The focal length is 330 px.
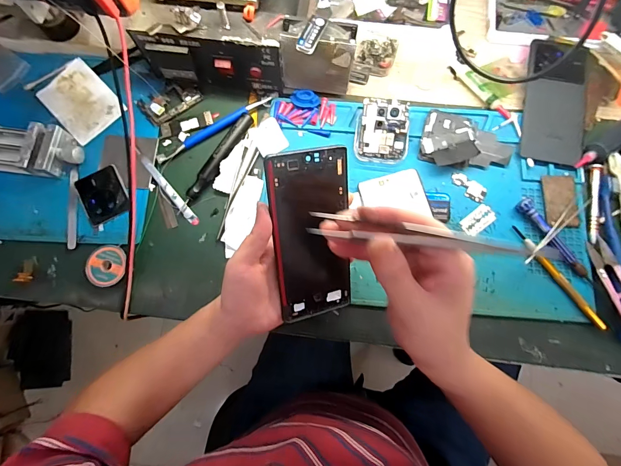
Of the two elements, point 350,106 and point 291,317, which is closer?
point 291,317

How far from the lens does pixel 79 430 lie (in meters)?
0.31

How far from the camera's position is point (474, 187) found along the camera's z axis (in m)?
0.40

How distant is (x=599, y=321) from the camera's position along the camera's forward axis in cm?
35.1

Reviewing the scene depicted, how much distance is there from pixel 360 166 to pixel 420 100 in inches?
5.00

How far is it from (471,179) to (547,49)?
20.3 cm

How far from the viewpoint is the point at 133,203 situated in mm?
360

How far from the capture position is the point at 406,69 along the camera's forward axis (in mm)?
442

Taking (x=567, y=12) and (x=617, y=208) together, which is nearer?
(x=617, y=208)

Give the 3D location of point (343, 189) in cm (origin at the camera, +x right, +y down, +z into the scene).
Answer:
(3.0, -3.9, 30.3)

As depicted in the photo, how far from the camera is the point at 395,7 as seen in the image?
0.46m

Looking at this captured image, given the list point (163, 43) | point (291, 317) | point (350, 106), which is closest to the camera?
point (291, 317)

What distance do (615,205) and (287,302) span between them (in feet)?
1.30

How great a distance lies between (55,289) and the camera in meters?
0.38

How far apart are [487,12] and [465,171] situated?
23.8cm

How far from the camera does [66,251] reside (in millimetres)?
389

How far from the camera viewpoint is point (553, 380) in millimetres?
1070

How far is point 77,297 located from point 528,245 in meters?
0.51

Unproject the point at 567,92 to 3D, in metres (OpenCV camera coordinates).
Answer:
(0.314, -0.171, 0.407)

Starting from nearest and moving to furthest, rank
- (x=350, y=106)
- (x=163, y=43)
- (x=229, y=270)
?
1. (x=229, y=270)
2. (x=163, y=43)
3. (x=350, y=106)

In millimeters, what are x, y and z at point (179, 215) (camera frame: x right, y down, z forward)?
(-157, -21, 398)

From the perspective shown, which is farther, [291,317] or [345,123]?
[345,123]

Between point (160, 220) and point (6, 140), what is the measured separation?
23.0cm
